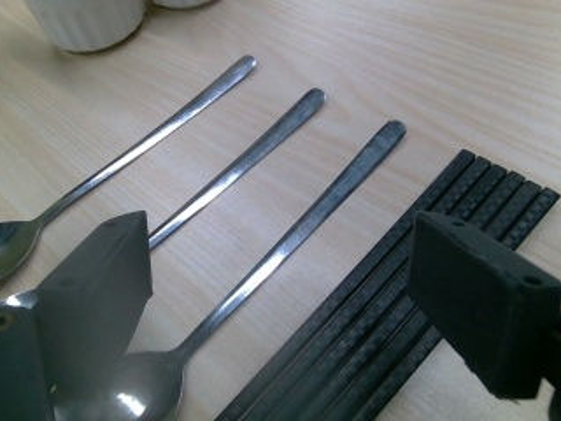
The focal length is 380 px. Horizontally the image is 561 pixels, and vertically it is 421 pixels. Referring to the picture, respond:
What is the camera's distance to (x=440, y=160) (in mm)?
167

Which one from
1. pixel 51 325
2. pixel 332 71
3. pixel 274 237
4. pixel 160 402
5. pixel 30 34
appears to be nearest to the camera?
pixel 51 325

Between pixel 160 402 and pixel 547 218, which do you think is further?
pixel 547 218

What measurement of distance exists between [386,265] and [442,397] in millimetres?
44

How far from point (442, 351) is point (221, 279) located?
0.08 metres

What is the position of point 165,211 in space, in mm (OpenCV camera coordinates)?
(-49, 0, 158)

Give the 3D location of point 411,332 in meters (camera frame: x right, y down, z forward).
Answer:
(0.042, 0.040, 0.128)

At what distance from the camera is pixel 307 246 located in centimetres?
14.8

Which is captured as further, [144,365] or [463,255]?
[144,365]

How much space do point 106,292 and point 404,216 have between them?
0.11 meters

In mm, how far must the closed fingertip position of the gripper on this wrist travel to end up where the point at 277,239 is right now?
38

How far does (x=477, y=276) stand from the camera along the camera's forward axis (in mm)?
73

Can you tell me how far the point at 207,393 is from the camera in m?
0.12

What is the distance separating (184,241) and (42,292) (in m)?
0.09

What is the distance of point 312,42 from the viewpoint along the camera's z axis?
210 mm

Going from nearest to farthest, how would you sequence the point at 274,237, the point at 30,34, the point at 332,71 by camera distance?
the point at 274,237 < the point at 332,71 < the point at 30,34

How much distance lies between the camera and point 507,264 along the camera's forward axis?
70 millimetres

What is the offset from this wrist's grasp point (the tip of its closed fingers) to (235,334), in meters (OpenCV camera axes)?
(-0.014, 0.037, 0.019)

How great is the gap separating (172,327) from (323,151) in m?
0.10

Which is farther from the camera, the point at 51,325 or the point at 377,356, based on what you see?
the point at 377,356

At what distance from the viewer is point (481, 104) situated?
18.3 centimetres

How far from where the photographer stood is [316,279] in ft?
0.47

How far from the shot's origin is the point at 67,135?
182 millimetres

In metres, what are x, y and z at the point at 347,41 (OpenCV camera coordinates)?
(0.036, -0.092, 0.210)

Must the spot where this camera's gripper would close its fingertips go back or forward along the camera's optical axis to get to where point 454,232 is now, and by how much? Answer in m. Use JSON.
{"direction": "back", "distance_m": 0.032}

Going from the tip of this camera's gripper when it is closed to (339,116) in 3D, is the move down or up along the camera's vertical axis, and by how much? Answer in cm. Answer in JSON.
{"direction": "up", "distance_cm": 5.0}

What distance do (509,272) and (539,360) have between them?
1.6 cm
